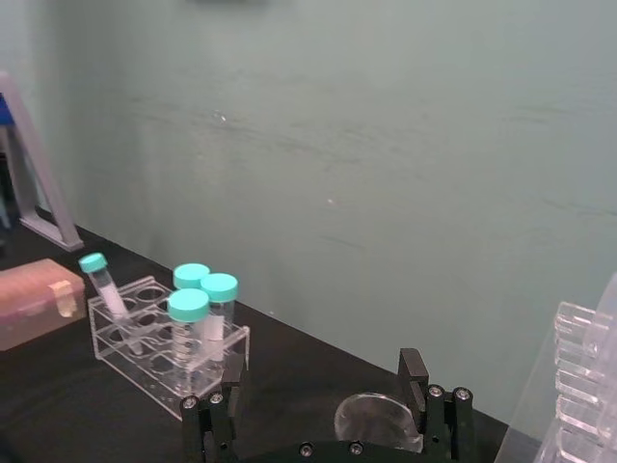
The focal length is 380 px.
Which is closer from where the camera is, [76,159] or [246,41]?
[246,41]

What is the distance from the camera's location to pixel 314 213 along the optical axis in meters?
0.86

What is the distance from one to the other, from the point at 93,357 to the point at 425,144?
0.60 m

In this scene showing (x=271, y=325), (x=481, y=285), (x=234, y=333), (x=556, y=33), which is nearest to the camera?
(x=234, y=333)

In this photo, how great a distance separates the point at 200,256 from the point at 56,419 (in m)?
0.80

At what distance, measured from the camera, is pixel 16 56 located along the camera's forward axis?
133.0cm

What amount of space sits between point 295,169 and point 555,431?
2.434 ft

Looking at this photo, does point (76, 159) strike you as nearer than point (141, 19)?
No

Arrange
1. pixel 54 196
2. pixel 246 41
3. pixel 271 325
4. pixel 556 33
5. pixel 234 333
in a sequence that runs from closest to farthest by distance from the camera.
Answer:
pixel 234 333 < pixel 271 325 < pixel 556 33 < pixel 54 196 < pixel 246 41

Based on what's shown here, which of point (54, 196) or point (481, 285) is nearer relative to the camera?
point (54, 196)

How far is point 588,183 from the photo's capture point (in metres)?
0.57

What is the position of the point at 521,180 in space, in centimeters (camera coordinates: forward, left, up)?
(61.8, -35.1, 8.5)

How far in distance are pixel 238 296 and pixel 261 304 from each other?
0.09 metres

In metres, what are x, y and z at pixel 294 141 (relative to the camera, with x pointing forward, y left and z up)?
(0.838, 0.028, 0.202)

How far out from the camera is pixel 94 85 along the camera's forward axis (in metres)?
1.14

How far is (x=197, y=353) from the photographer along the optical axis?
341mm

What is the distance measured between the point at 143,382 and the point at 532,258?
619 millimetres

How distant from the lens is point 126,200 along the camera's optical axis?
1245 millimetres

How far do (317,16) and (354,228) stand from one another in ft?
1.40

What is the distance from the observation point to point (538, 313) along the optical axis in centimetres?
66.6

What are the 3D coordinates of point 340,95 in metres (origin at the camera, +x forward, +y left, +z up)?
(0.748, -0.067, 0.272)

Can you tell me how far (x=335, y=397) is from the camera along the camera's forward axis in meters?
0.40

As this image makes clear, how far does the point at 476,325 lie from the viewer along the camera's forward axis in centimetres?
73.8
